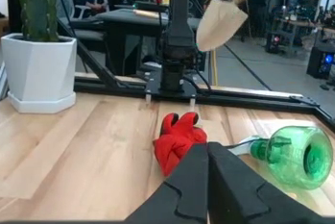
**How broad is the green watering vessel at (300, 156)?**
Somewhere near 0.119 m.

**i need the depth for the green watering vessel at (300, 156)**
Its depth is about 0.417 m.

